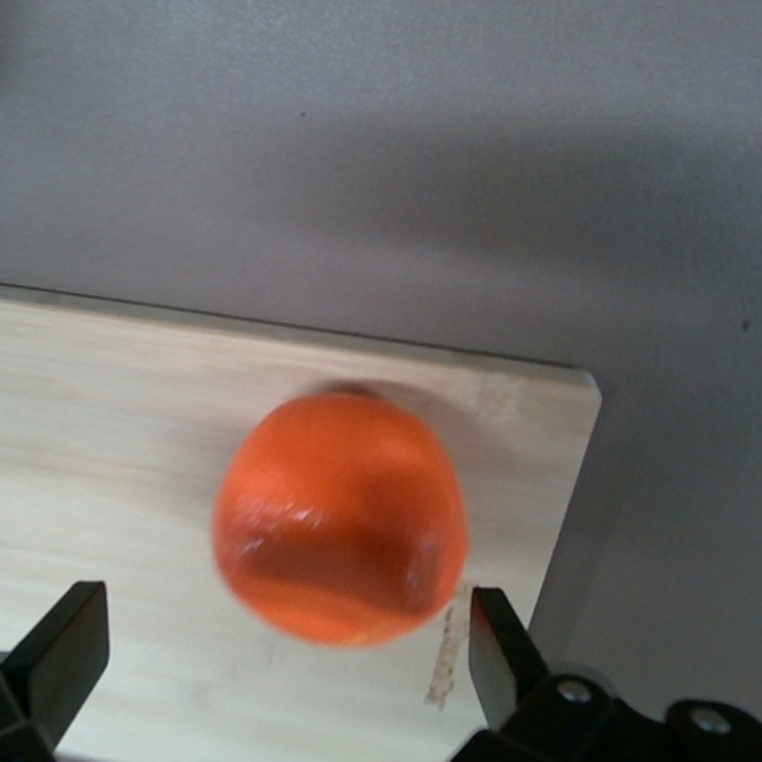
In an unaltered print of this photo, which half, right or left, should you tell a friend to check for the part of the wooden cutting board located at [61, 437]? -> Left.
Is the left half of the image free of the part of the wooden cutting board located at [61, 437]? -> No.
